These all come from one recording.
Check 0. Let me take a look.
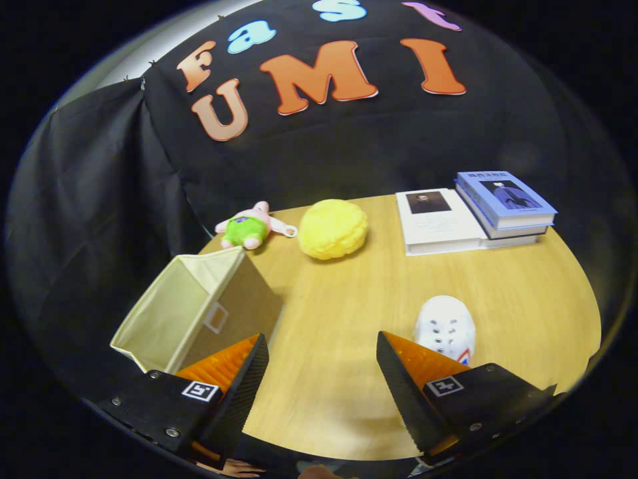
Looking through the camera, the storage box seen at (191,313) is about 391 mm away.
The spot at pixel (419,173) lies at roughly 716 mm from the camera.
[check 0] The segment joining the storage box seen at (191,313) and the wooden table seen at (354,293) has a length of 352 mm.
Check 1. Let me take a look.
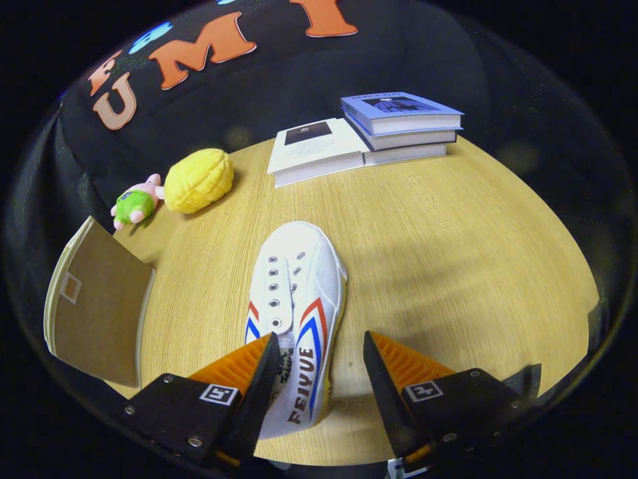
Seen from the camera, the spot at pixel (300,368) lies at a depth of 125 mm.
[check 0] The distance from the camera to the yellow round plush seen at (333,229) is 451 mm.
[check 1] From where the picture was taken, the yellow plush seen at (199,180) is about 353 mm away.
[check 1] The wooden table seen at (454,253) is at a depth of 207 mm.
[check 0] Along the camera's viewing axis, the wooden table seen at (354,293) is 405 mm out.
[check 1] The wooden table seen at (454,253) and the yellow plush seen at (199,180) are 426 mm apart.
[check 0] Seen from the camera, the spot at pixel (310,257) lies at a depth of 550 mm.
